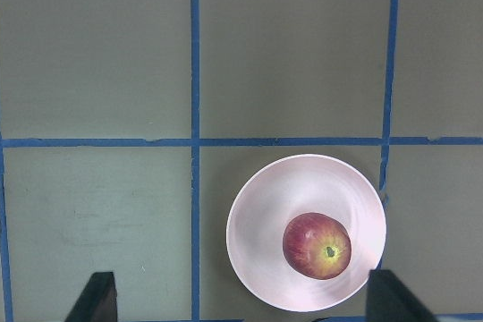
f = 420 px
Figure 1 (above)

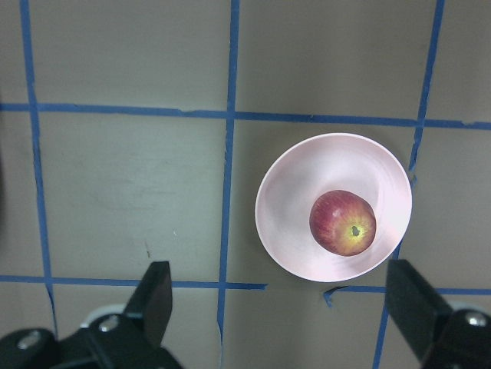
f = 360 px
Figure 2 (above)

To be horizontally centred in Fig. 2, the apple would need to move left.
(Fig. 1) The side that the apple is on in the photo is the right.
